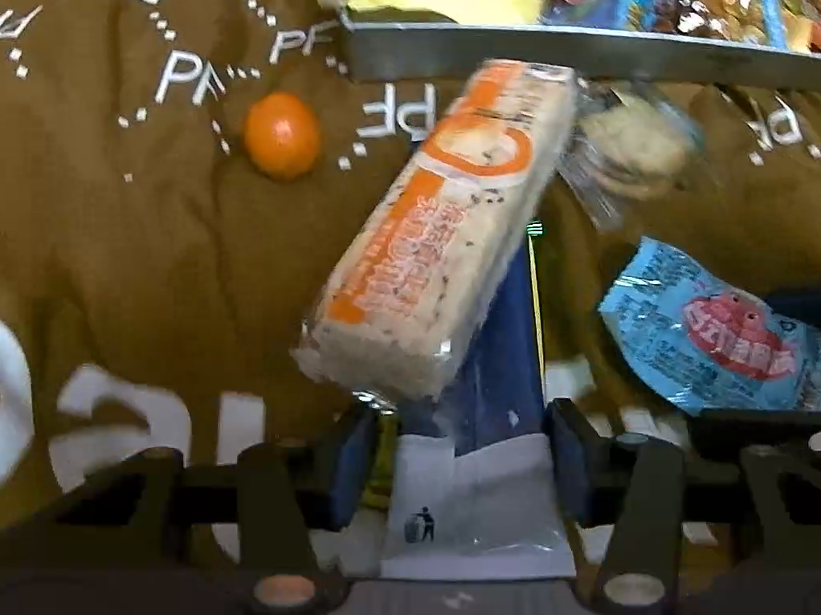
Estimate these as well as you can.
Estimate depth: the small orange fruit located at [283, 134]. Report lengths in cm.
Depth: 21.3 cm.
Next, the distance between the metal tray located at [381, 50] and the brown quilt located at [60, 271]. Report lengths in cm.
Close to 14.9 cm.
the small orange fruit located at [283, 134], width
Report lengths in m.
About 0.029 m across.
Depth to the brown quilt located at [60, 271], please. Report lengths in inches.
It's roughly 6.3 in from the lens.
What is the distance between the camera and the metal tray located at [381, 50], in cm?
Around 22.9 cm.
